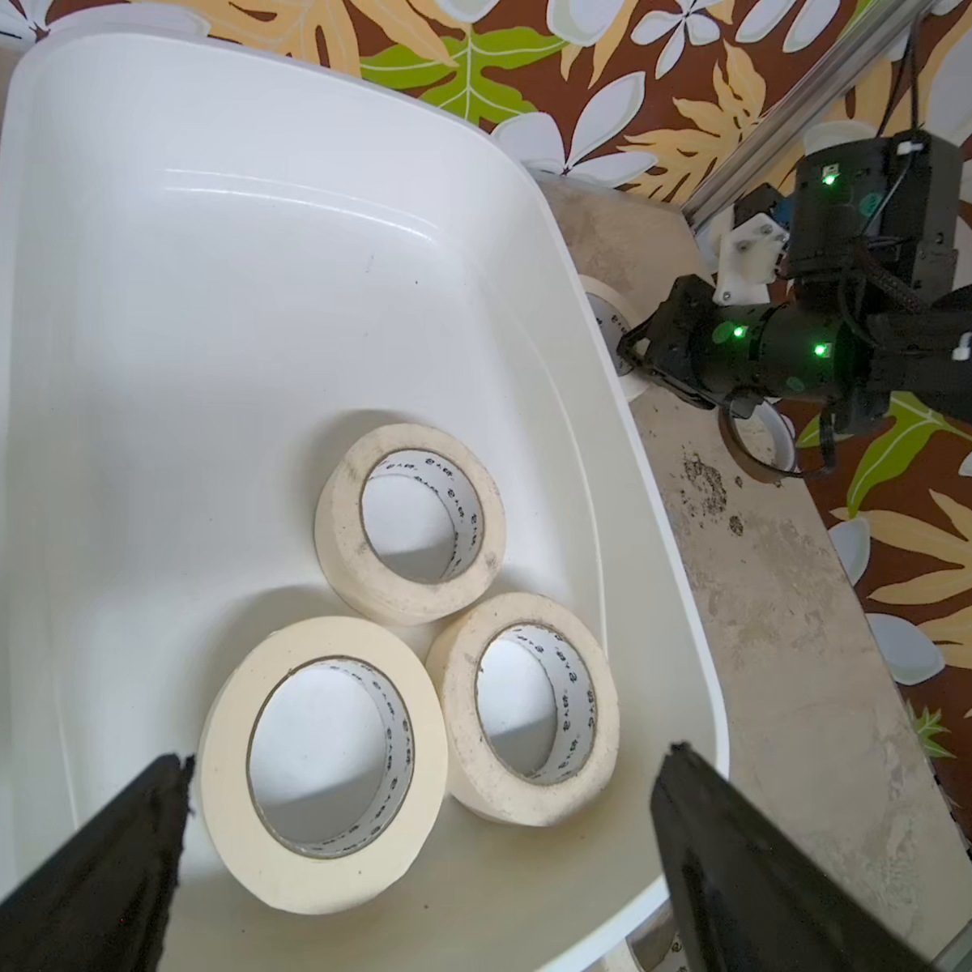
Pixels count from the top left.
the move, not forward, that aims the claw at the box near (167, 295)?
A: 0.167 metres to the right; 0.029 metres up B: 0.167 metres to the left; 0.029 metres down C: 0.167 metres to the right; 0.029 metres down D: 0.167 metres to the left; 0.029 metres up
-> D
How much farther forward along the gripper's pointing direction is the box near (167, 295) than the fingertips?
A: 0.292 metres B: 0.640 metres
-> A
